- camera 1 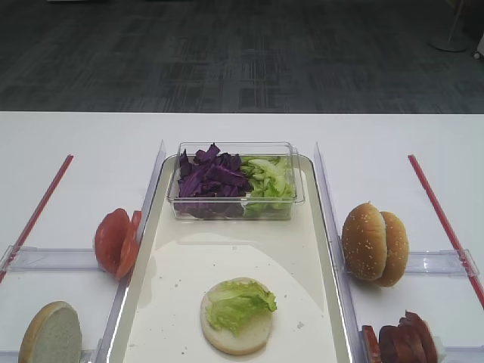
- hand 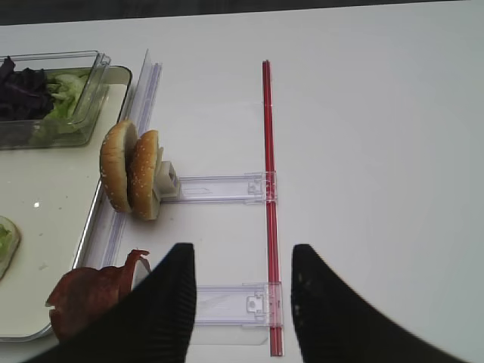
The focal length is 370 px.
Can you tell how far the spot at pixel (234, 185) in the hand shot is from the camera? 41.8 cm
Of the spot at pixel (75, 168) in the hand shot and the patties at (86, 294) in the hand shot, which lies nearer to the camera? The patties at (86, 294) in the hand shot
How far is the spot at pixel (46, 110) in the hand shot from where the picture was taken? 49.9 cm
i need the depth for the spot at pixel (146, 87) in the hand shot 53.2 cm
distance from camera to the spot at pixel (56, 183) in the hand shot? 43.4 cm
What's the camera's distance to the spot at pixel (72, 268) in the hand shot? 35.4 cm
